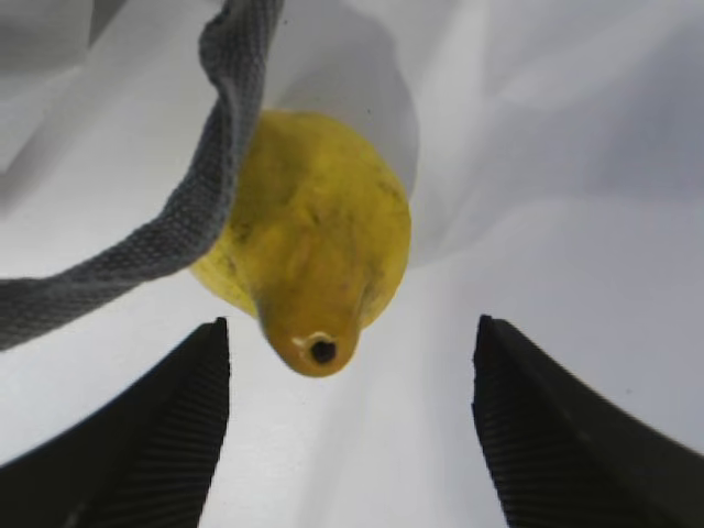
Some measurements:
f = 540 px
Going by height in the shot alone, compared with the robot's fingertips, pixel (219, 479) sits lower.
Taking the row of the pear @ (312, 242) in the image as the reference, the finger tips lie below it.
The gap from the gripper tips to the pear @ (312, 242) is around 2.8 centimeters.
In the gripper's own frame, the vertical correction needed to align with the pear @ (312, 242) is 2.0 centimeters up.
